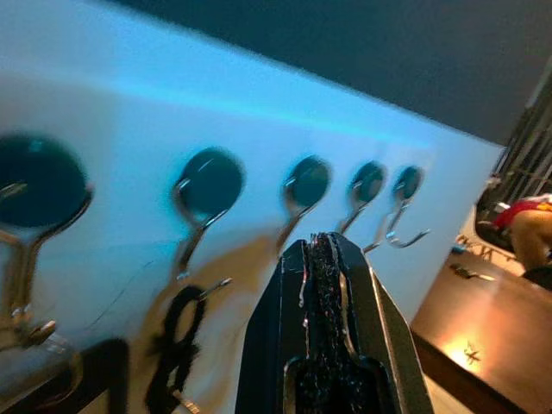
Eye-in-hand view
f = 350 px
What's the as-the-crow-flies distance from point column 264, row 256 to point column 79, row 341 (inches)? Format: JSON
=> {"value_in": 2}
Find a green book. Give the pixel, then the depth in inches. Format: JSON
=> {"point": null, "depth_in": null}
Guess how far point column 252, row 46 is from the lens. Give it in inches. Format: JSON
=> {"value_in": 3}
